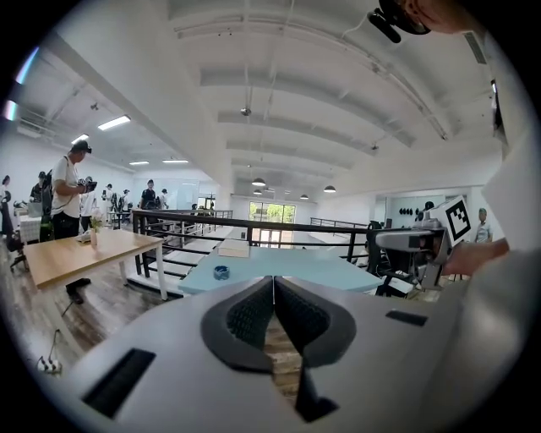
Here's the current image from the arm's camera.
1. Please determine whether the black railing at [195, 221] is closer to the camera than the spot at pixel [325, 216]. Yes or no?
Yes
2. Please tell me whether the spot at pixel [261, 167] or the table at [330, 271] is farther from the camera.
The spot at pixel [261, 167]
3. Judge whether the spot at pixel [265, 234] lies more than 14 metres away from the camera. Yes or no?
No
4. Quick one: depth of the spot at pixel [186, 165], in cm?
436.8 centimetres
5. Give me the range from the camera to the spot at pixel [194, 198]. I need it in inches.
185.3 inches
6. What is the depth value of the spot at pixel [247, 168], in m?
5.894 metres
